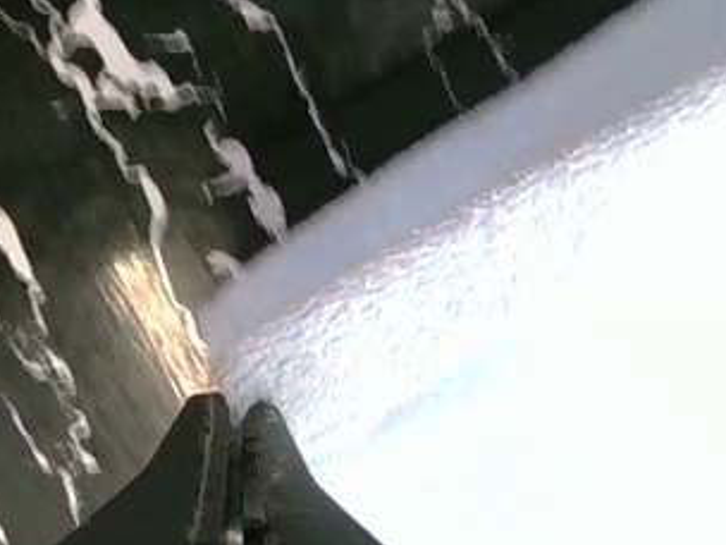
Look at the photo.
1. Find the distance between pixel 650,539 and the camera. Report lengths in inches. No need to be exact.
Depth: 12in.
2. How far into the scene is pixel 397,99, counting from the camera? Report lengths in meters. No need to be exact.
Somewhere near 0.26m.
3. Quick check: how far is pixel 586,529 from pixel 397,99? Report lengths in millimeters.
Around 143mm, point to point.
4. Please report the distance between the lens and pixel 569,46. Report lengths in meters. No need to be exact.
It's roughly 0.26m from the lens.
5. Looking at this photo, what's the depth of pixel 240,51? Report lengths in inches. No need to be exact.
Somewhere near 10in.
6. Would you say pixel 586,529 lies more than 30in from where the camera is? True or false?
False.
